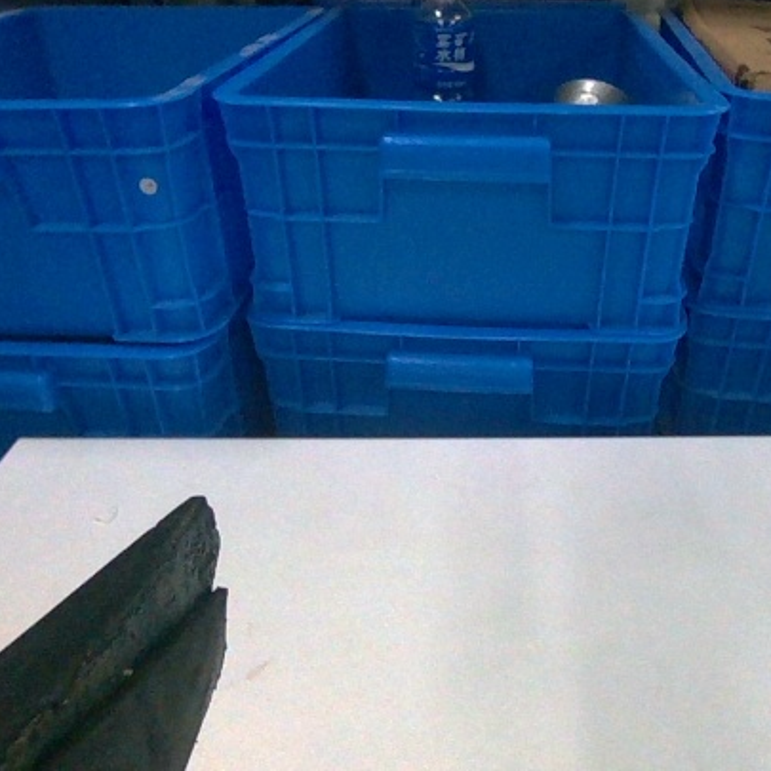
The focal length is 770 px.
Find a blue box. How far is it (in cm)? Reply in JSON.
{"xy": [514, 208], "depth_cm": 48.5}
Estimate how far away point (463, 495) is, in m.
0.466
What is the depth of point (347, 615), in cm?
38.9
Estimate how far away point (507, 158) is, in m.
0.452
